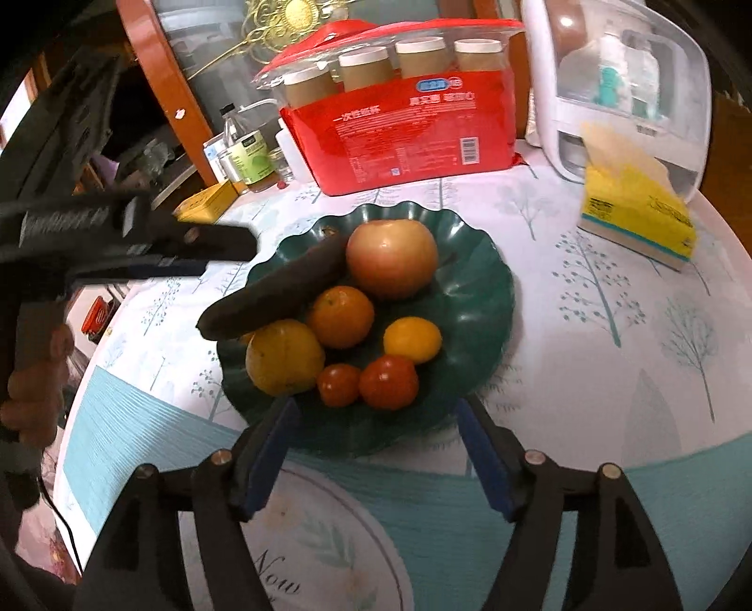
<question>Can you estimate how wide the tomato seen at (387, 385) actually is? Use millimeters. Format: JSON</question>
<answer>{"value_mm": 34}</answer>
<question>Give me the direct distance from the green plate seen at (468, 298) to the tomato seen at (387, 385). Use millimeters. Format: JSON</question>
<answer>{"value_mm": 93}</answer>
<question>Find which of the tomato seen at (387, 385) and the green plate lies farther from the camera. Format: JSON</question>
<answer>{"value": "green plate"}</answer>
